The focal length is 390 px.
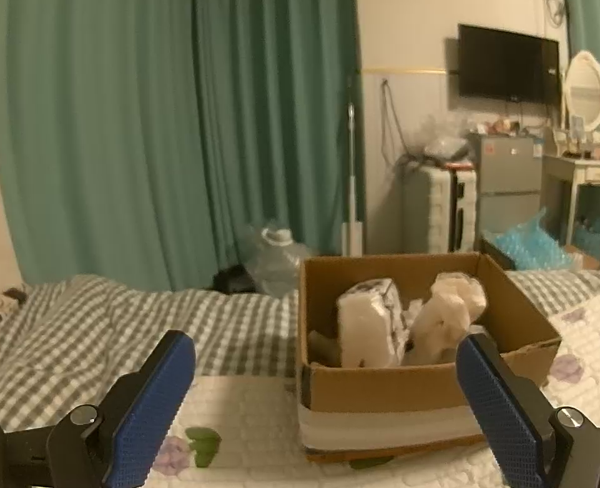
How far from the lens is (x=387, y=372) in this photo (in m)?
0.246

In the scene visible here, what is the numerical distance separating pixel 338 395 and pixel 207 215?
1978mm

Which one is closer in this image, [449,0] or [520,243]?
[520,243]

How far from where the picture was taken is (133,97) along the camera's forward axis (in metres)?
1.216

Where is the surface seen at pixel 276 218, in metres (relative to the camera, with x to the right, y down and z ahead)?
(-0.135, -0.149, 2.248)

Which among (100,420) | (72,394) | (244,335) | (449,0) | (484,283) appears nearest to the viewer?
(100,420)

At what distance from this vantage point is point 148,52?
130.6cm

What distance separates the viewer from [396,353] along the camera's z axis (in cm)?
30.8

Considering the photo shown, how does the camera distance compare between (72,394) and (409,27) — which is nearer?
(72,394)

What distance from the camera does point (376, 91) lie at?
199.6cm

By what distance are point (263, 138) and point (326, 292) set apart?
1.836m

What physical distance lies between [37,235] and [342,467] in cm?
81.5

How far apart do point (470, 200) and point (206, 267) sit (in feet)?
4.630

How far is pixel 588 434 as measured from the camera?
0.061m

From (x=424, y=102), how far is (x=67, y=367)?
2108 millimetres

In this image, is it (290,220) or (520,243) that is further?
(290,220)

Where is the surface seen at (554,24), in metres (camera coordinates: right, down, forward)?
(1.610, -1.406, 1.771)

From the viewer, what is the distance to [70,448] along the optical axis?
0.065 m

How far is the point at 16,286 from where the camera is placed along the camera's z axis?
0.578 metres

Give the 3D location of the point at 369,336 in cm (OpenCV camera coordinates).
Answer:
(5.7, 7.6, 30.7)

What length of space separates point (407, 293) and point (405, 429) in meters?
0.189

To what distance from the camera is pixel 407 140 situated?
2064 millimetres

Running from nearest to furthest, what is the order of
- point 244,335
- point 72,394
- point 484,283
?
1. point 72,394
2. point 484,283
3. point 244,335
